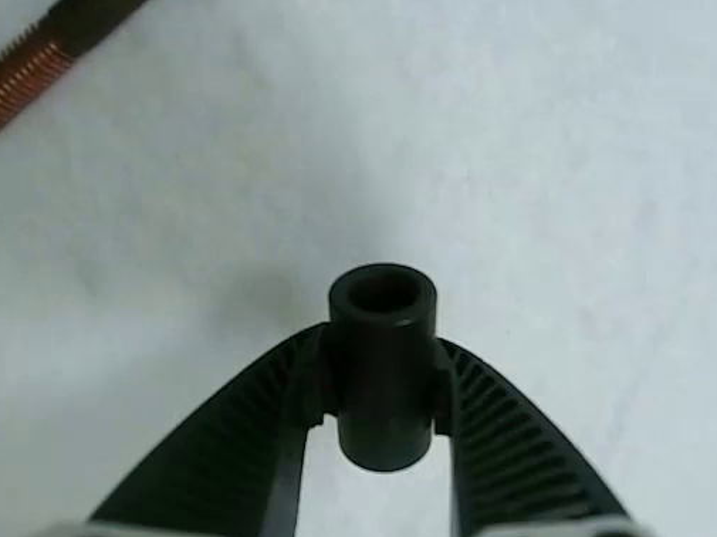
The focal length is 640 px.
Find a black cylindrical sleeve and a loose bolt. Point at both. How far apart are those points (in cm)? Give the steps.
Black cylindrical sleeve: pixel (385, 358), depth: about 11.4 cm
Loose bolt: pixel (80, 19), depth: about 12.3 cm
Difference across the image: about 8.6 cm
Depth difference = 12.3 - 11.4 = 0.9 cm
Straight-line distance = sqrt(difference across the image^2 + depth difference^2) = sqrt(8.6^2 + 0.9^2) = 8.6 cm
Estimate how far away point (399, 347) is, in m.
0.11
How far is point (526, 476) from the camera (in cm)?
8.9
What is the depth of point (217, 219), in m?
0.15
